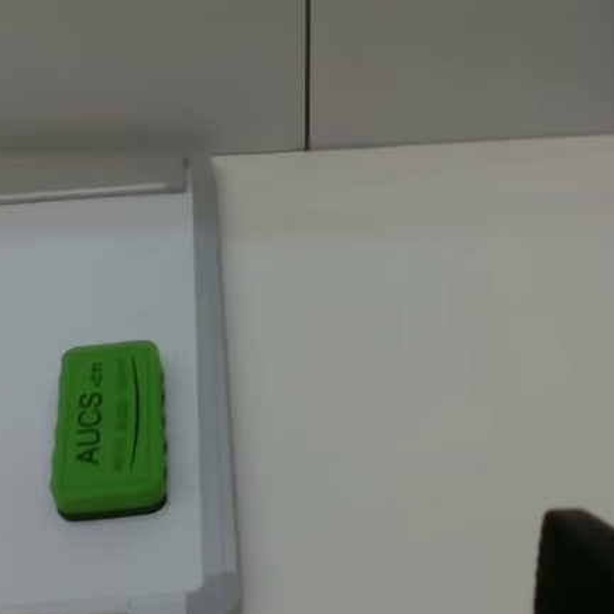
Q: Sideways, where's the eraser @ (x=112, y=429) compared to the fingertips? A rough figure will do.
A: 2 in to the left.
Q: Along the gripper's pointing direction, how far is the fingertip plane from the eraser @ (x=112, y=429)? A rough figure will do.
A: Approximately 12 in.
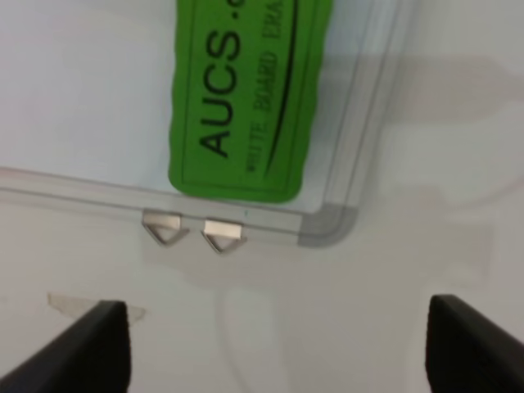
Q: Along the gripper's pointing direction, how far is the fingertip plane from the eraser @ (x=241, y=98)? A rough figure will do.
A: Approximately 4 in.
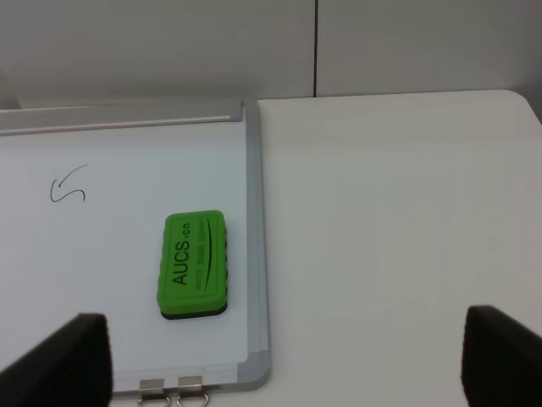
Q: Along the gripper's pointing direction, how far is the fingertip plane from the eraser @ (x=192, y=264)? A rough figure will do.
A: Approximately 12 in.
